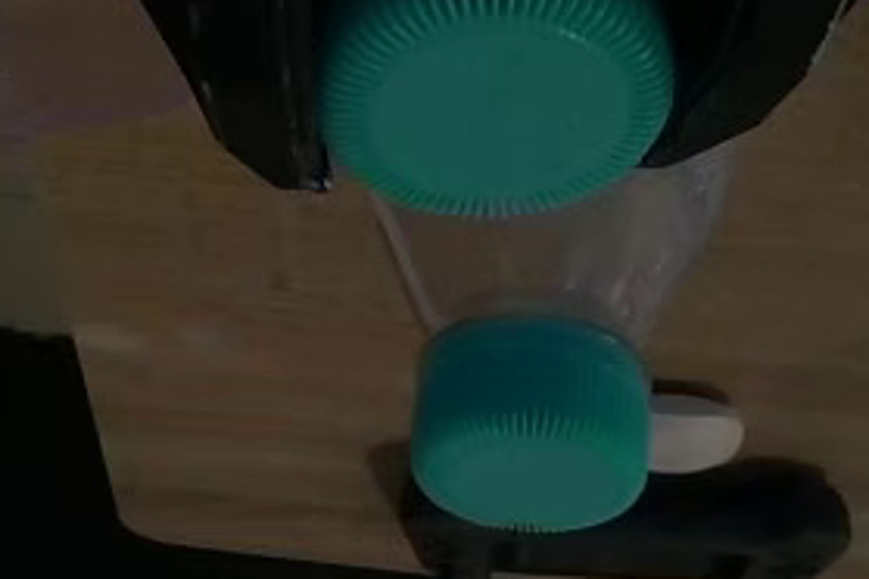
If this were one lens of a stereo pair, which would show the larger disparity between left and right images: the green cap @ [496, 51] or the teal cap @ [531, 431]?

The green cap.

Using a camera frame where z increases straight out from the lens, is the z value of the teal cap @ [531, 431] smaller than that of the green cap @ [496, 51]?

No.

